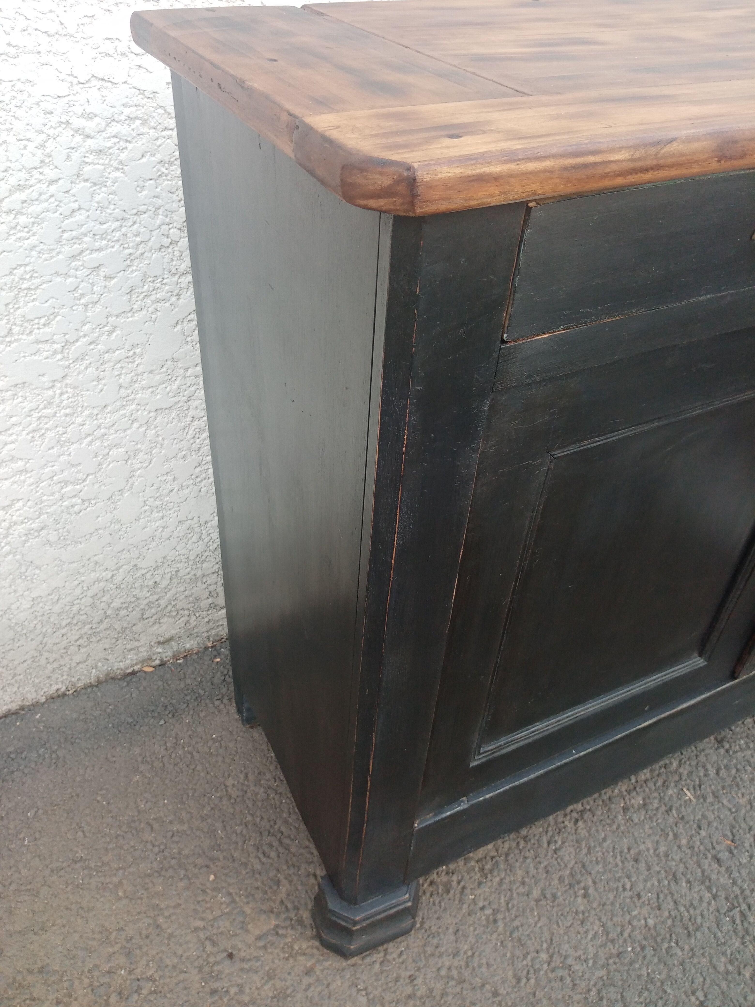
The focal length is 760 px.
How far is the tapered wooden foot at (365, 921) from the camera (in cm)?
101.5
